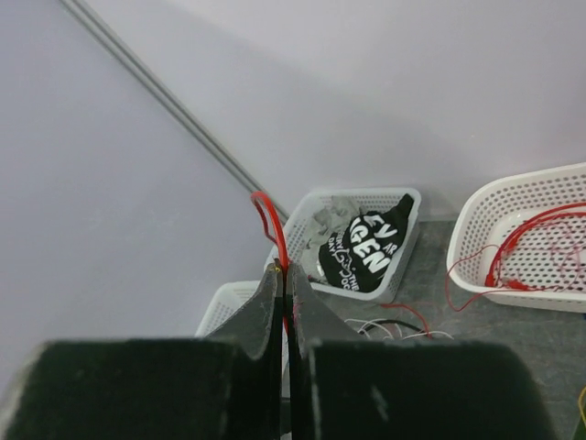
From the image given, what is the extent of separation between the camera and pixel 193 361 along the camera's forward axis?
33 mm

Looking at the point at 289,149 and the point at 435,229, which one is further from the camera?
the point at 289,149

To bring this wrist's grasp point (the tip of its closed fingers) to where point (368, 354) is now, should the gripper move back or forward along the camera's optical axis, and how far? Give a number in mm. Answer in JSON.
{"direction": "back", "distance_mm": 116}

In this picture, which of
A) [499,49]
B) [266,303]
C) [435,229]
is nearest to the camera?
[266,303]

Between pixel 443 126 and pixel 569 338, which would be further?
pixel 443 126

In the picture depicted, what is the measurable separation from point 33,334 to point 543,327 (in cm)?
90.1

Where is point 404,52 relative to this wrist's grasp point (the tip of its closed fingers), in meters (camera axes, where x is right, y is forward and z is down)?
(0.175, 0.395, -0.278)

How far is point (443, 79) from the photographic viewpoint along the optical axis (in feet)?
1.82

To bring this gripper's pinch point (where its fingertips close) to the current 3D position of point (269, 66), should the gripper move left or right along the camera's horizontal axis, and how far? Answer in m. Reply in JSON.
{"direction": "left", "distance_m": 0.039}

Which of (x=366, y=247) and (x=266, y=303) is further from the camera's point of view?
(x=366, y=247)

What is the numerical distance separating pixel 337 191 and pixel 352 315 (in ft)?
1.03

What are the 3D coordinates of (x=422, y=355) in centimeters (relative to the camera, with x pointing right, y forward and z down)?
(1.2, 3.3, 1.2)

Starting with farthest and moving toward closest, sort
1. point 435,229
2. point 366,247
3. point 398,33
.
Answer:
point 435,229
point 366,247
point 398,33

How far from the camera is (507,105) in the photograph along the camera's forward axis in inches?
21.49

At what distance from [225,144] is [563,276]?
2.560 ft

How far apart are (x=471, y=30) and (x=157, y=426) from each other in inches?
23.08

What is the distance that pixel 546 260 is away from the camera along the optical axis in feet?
1.94

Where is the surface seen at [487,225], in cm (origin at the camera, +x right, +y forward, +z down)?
(37.8, 68.4, 1.0)

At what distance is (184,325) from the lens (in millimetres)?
904

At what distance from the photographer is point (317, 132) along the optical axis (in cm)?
77.1

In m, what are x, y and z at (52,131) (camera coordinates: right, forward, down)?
(-0.479, 0.711, -0.179)

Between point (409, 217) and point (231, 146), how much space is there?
0.50 m

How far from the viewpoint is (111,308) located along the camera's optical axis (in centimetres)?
78.3

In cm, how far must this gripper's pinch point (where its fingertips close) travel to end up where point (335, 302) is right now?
70.6

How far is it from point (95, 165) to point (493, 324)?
83.6 centimetres

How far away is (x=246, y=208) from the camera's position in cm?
105.2

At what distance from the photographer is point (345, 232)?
2.519 ft
